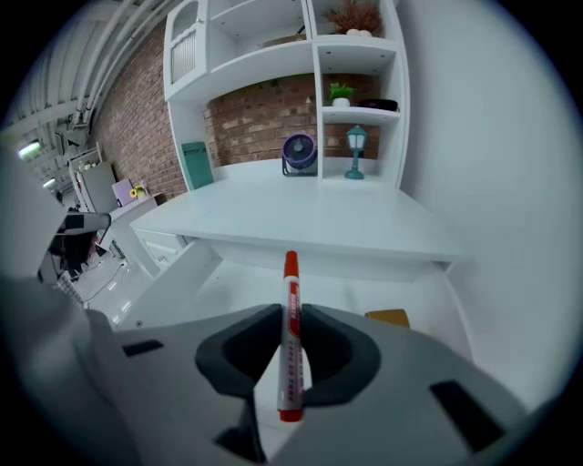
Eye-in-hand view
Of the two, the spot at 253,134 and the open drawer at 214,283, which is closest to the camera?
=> The open drawer at 214,283.
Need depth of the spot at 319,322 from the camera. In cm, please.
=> About 7.9 cm.
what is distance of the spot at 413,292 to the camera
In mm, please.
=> About 225 mm.
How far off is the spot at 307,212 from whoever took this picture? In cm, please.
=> About 27.6 cm.
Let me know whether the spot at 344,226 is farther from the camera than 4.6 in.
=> Yes.
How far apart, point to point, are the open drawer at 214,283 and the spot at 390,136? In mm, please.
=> About 736 mm.
